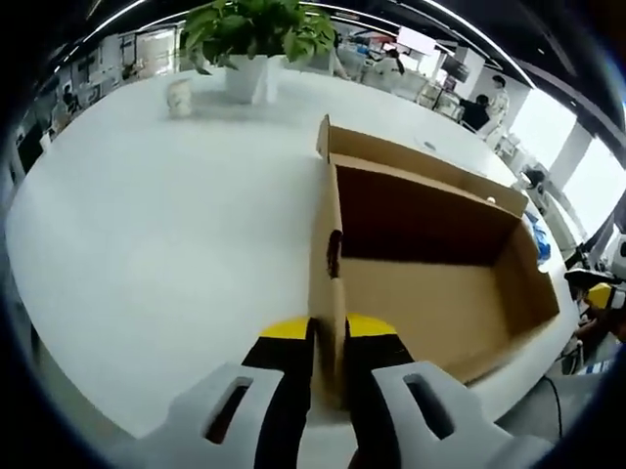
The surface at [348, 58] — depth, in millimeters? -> 2193 millimeters
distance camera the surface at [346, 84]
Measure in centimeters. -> 74.1 centimeters
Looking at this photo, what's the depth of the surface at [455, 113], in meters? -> 3.122 meters
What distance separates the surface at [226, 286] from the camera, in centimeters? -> 16.3 centimeters
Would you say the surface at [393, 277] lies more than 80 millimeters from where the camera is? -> yep
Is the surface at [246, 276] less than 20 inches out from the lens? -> yep
